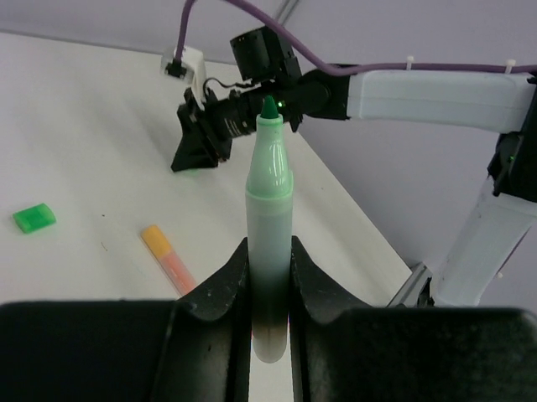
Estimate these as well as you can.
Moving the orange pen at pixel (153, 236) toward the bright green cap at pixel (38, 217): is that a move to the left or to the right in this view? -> Left.
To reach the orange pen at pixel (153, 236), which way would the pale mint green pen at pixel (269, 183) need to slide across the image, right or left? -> Left.
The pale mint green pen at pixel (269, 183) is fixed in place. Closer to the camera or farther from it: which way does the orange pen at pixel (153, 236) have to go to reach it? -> Closer.
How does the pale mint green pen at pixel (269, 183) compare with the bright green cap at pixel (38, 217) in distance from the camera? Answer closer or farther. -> Closer.
